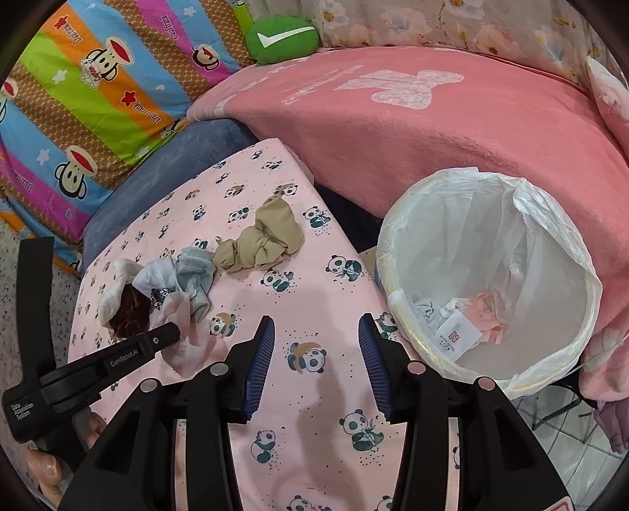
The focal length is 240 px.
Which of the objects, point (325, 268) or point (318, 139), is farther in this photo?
point (318, 139)

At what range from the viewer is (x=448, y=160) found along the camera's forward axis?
11.32 inches

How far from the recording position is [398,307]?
0.595 ft

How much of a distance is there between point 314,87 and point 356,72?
0.434ft

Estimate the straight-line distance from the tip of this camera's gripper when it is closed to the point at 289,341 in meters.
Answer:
0.088

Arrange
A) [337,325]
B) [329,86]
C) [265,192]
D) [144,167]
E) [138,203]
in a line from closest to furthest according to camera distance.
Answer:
[337,325]
[265,192]
[329,86]
[138,203]
[144,167]

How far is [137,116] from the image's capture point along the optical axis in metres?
0.630

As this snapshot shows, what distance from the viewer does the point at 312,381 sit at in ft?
0.603

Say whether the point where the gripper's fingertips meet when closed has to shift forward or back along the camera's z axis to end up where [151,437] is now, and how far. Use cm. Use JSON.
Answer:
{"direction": "back", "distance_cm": 8.5}

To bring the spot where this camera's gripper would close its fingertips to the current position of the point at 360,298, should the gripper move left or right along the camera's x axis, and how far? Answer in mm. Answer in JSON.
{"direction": "right", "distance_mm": 38}

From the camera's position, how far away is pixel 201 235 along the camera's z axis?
13.03 inches

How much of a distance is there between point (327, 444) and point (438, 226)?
28.2cm

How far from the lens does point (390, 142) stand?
33.6 cm

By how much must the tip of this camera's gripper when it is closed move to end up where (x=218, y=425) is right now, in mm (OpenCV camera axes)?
(-28, 8, -76)

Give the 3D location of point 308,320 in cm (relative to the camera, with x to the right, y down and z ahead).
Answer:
(-0.7, 4.9, 21.4)

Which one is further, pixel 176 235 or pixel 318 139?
pixel 318 139

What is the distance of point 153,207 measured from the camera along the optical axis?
0.459 metres

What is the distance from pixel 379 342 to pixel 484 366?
0.343 m

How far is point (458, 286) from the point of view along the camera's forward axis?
38.0 centimetres

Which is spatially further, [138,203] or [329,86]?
[138,203]

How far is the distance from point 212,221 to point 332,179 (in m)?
0.295

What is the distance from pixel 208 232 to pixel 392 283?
26.4 centimetres

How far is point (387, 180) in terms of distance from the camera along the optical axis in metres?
0.397

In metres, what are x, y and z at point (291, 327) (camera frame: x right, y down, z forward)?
(-0.022, 0.057, 0.215)

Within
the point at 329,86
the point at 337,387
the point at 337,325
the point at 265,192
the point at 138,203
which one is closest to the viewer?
the point at 337,387

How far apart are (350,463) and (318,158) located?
1.745 feet

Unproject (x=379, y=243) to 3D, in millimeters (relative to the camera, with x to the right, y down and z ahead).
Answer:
(58, -20, 218)
